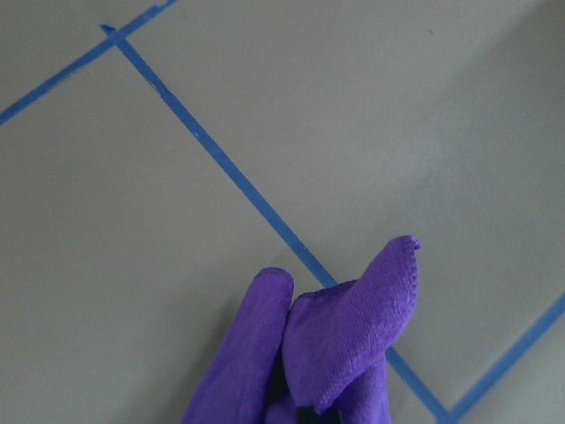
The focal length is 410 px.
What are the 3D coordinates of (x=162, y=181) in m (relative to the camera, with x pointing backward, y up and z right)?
(-0.334, 0.024, -0.099)

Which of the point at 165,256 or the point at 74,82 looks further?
the point at 74,82

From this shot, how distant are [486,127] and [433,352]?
7.53 inches

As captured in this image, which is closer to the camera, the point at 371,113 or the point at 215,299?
the point at 215,299

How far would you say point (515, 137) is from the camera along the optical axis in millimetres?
345

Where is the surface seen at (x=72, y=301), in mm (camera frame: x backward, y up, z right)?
(-313, -70, -162)

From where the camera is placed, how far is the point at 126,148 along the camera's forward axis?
340mm

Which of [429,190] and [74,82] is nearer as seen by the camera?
[429,190]

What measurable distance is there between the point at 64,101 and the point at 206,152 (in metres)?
0.133

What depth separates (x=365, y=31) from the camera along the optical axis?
368mm

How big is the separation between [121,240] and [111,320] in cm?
6.1

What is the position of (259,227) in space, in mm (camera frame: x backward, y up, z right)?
(-325, -13, -19)

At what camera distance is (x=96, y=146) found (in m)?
0.341

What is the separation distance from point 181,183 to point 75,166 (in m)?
0.090

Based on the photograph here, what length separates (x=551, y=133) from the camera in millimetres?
346

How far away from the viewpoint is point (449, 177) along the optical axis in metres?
0.337

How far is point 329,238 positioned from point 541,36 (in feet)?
0.886

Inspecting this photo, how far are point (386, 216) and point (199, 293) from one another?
0.520ft

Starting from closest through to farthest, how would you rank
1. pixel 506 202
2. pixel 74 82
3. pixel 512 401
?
pixel 512 401
pixel 506 202
pixel 74 82

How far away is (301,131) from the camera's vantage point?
345mm

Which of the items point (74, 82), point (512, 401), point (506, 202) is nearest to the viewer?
point (512, 401)

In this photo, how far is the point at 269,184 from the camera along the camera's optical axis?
0.333 meters

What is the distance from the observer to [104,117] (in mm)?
347
